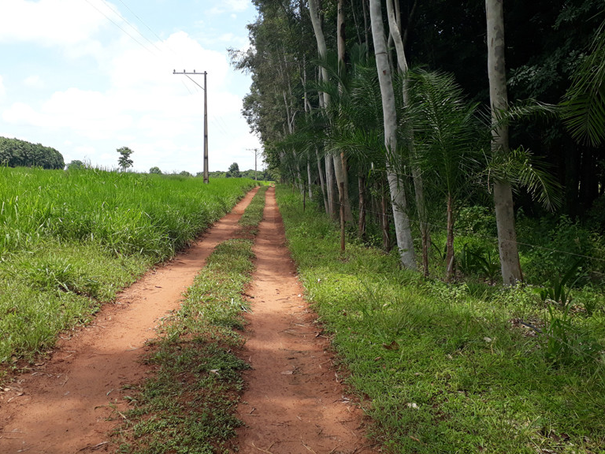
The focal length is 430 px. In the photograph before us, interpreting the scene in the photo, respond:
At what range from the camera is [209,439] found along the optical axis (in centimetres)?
260

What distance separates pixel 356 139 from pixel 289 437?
182 inches

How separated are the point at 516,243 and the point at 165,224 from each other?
20.7 ft

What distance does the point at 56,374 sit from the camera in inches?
135

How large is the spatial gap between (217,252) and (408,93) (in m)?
4.42

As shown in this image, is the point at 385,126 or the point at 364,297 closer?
the point at 364,297

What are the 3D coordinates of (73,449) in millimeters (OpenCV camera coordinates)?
(-1368, 1330, 2495)

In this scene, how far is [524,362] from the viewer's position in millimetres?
3606

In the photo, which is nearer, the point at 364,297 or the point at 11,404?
the point at 11,404

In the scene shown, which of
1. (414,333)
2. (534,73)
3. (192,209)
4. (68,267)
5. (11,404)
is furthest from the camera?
(192,209)

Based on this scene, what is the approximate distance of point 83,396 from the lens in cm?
312

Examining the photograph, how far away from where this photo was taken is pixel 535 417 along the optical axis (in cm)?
283

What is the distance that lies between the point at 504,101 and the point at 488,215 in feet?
23.0

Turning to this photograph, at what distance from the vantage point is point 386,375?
11.2 ft

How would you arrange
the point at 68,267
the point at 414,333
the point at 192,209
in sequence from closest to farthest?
1. the point at 414,333
2. the point at 68,267
3. the point at 192,209

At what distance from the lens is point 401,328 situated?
435 cm

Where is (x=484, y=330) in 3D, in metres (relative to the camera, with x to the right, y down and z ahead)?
(1.79, 1.02, 4.31)

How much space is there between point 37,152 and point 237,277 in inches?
964

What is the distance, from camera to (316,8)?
1083 cm

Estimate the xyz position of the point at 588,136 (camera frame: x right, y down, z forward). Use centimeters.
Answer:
(330, -105, 513)

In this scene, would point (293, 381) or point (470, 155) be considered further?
point (470, 155)

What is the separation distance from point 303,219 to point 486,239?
6.29 m

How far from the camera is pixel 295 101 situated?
1985 centimetres
